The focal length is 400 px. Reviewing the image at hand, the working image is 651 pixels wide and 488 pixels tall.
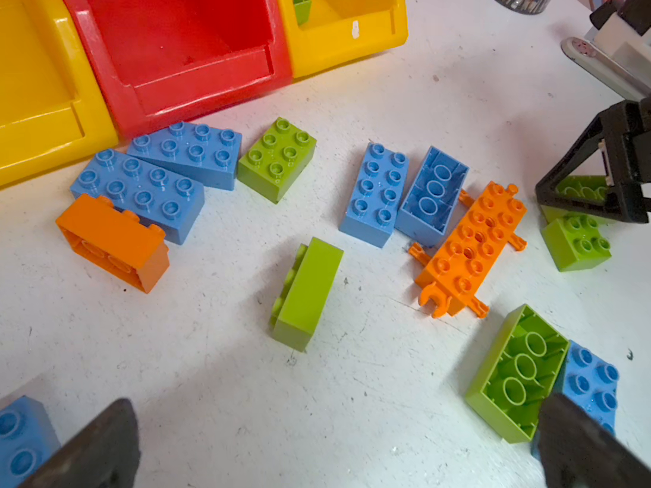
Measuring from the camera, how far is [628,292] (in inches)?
11.61

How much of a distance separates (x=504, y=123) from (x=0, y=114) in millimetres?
382

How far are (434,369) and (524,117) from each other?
24.6 cm

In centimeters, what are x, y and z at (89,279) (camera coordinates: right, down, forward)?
(-12.7, 1.6, 21.9)

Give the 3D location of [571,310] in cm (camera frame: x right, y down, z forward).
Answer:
(16.8, 4.1, 27.7)

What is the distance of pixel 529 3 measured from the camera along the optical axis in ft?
1.437

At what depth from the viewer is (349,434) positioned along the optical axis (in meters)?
0.215

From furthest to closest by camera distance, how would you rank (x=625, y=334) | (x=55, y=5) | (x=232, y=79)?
(x=625, y=334), (x=232, y=79), (x=55, y=5)

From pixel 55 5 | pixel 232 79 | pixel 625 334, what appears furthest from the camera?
pixel 625 334

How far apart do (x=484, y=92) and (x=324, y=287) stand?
0.265 m

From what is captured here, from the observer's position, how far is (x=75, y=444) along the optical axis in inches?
3.39

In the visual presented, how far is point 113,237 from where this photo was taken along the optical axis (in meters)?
0.200

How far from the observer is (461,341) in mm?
250

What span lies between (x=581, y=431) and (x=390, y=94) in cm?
29.9

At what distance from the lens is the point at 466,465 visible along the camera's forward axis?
0.725 feet

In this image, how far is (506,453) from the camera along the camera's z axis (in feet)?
0.746

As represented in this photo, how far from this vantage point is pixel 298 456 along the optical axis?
206 millimetres

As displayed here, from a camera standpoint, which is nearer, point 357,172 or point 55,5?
point 55,5

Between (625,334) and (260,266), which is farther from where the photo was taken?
(625,334)

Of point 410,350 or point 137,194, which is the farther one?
point 410,350

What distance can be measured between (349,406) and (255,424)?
49 millimetres

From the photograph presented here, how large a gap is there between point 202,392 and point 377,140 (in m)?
0.204

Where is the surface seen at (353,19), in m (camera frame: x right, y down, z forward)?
(0.022, -0.165, 0.296)
